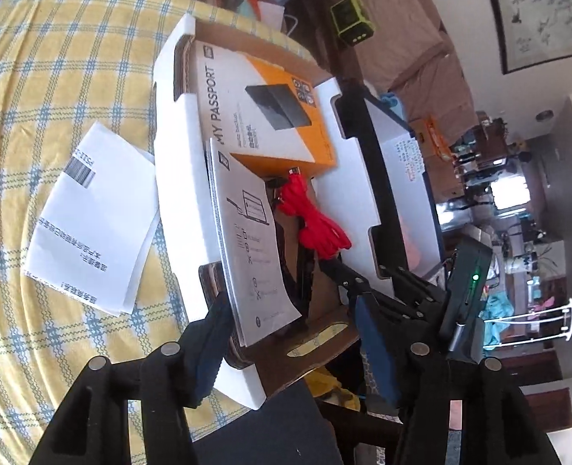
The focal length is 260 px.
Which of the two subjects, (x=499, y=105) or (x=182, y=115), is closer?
(x=182, y=115)

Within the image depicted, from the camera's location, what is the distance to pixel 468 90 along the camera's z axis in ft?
4.14

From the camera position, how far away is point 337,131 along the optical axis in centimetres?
25.4

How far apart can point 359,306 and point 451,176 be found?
181.9 centimetres

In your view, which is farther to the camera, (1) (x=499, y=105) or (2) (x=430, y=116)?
(1) (x=499, y=105)

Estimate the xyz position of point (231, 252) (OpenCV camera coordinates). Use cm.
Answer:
(-2.5, 0.9, 12.0)

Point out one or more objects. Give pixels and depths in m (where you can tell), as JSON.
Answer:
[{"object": "grey WD booklet", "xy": [251, 246], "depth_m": 0.141}, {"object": "bundled red cable", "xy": [319, 225]}, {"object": "tablecloth", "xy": [43, 84]}, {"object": "black-sided white box", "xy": [400, 161], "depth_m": 0.588}]

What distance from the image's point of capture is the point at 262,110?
183 millimetres

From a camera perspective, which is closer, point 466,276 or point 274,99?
point 466,276

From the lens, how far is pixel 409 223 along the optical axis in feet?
1.86

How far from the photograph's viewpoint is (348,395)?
79.6cm

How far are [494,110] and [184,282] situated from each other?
3.13m

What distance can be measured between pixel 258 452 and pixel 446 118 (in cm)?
190.5

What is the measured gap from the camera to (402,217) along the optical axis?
57.9 centimetres

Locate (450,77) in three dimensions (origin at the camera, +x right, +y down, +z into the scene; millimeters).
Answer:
(912, -872, 1066)

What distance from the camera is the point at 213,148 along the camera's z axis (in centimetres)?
12.4

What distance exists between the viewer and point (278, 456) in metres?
0.18

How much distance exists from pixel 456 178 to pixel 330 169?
5.825ft
